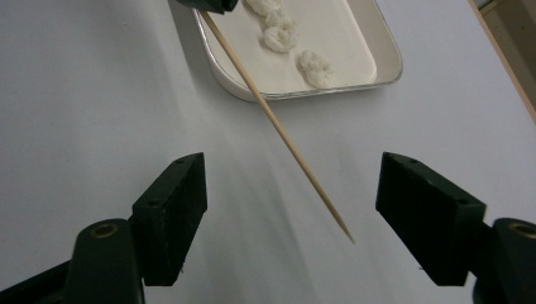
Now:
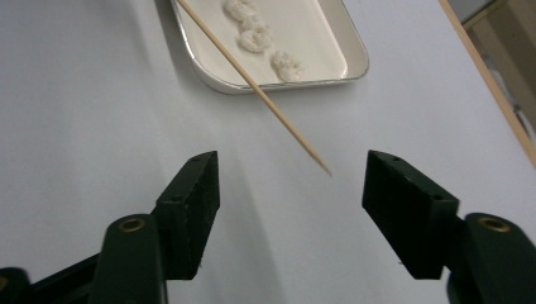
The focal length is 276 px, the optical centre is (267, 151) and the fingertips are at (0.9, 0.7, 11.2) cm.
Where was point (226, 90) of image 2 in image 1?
[247, 97]
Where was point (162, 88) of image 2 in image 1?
[176, 93]
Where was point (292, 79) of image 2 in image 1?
[321, 83]
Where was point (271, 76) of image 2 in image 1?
[297, 80]
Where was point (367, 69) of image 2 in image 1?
[400, 71]
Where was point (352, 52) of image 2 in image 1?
[382, 54]
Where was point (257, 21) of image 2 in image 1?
[283, 16]
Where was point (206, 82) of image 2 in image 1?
[225, 88]
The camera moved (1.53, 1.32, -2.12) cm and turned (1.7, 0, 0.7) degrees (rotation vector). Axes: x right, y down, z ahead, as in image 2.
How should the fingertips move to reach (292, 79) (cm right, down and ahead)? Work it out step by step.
Same point in image 1: (321, 83)
Lens distortion: small
With the camera's turn undone = (321, 83) rotated by (-1.7, 0, -0.7) degrees = (320, 91)
Parallax in x = 320 - 292 = 28 px
Pixels from centre = 320 - 267 = 53 px
Depth = (focal length × move right - pixels from centre × move ahead) / parallax = (276 × 1.53 - 53 × (-2.12)) / 28 = (422.28 - (-112.36)) / 28 = 534.64 / 28 = 19.1 cm
Right of the camera = (x - centre x) × depth / focal length = (292 - 267) × 19.1 / 276 = 1.7 cm
Down from the camera = (y - centre y) × depth / focal length = (79 - 151) × 19.1 / 276 = -5.0 cm
Offset = (right, down, depth) - fingertips = (1.7, -5.0, 19.1) - (0.9, 0.7, 11.2) = (0.8, -5.7, 7.9) cm
Between the fingers? no
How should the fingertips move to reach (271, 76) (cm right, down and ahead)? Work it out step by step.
Same point in image 1: (297, 80)
Lens distortion: small
With the camera's turn undone = (297, 80) rotated by (-1.7, 0, -0.7) degrees = (296, 88)
Parallax in x = 296 - 271 = 25 px
Pixels from centre = 296 - 267 = 29 px
Depth = (focal length × move right - pixels from centre × move ahead) / parallax = (276 × 1.53 - 29 × (-2.12)) / 25 = (422.28 - (-61.48)) / 25 = 483.76 / 25 = 19.4 cm
Right of the camera = (x - centre x) × depth / focal length = (271 - 267) × 19.4 / 276 = 0.3 cm
Down from the camera = (y - centre y) × depth / focal length = (76 - 151) × 19.4 / 276 = -5.3 cm
Offset = (right, down, depth) - fingertips = (0.3, -5.3, 19.4) - (0.9, 0.7, 11.2) = (-0.6, -6.0, 8.2) cm
Between the fingers? no
